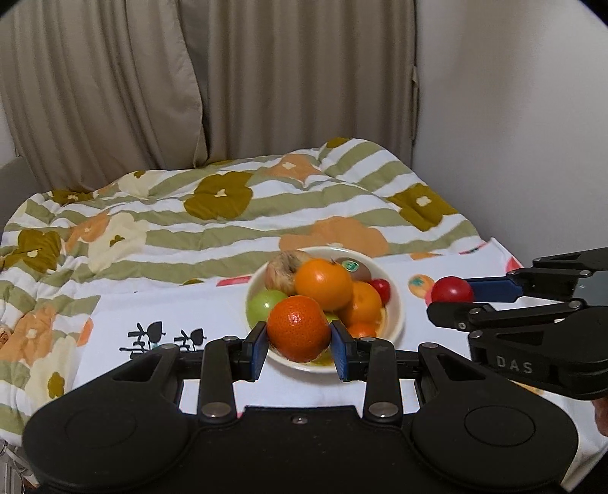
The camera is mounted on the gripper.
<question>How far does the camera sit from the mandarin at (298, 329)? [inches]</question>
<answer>Approx. 5.1 inches</answer>
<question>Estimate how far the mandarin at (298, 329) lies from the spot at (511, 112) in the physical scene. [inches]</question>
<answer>Approx. 39.4 inches</answer>
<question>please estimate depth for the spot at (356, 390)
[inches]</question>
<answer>Approx. 10.9 inches</answer>
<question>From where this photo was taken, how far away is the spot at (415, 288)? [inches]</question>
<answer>Approx. 15.1 inches</answer>
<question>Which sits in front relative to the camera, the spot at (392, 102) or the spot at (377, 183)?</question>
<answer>The spot at (377, 183)</answer>
